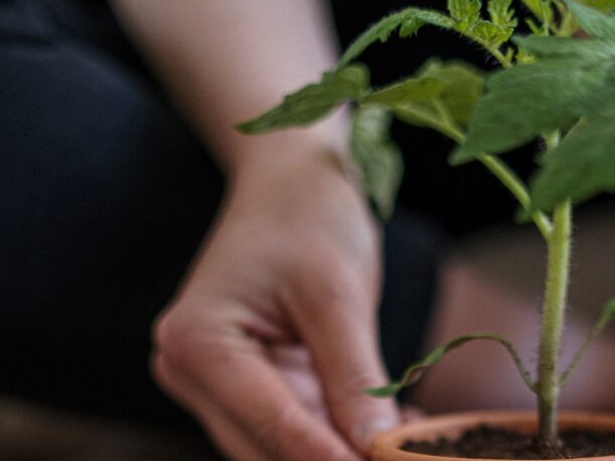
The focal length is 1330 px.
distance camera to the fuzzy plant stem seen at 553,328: 431 mm.
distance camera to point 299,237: 525 mm.
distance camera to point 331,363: 499 mm.
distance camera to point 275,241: 526 mm.
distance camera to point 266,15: 629 mm.
